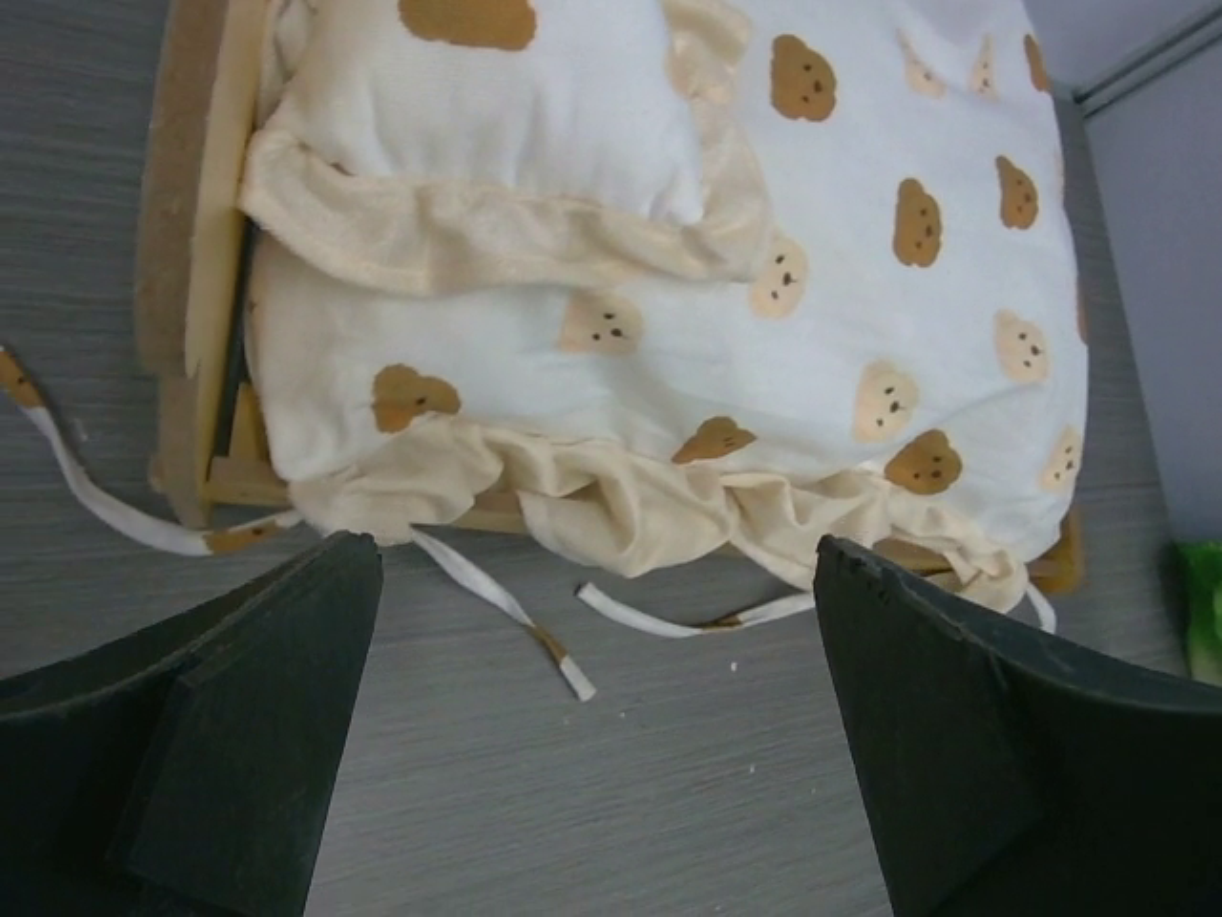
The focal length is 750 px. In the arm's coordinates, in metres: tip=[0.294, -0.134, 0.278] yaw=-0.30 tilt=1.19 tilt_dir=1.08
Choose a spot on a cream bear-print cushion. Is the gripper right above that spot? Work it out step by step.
Cream bear-print cushion: pixel (451, 144)
Where the gripper would land: (373, 624)
Offset right in the image ≈ -0.020 m, after correcting for the viewing angle (in raw pixels, the point is right of the landing spot)
Offset up in the image ≈ 0.133 m
Image right, in the arm's axes = (cos(yaw), sin(yaw)) = (cos(-0.30), sin(-0.30)) = (0.955, -0.296)
Image up, in the arm's axes = (-sin(yaw), cos(yaw)) = (0.296, 0.955)
Move = offset right × image right + offset up × image up = -0.020 × (0.955, -0.296) + 0.133 × (0.296, 0.955) = (0.020, 0.133) m
New position = tip + move = (0.294, -0.134) + (0.020, 0.133) = (0.314, -0.001) m
Distance to move = √(0.020² + 0.133²) = 0.134 m
Lined up (within 0.02 m)? 0.134 ≥ 0.02, so no
